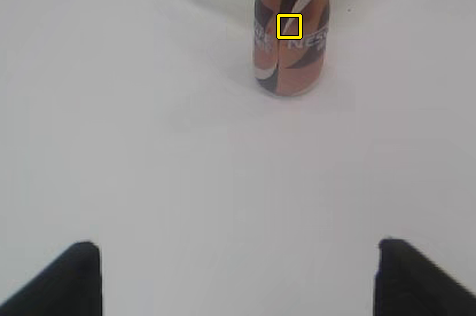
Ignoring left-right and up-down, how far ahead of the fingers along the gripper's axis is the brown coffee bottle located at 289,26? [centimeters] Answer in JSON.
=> {"result_cm": 30.4}
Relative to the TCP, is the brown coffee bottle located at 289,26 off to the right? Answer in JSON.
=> {"result": true}
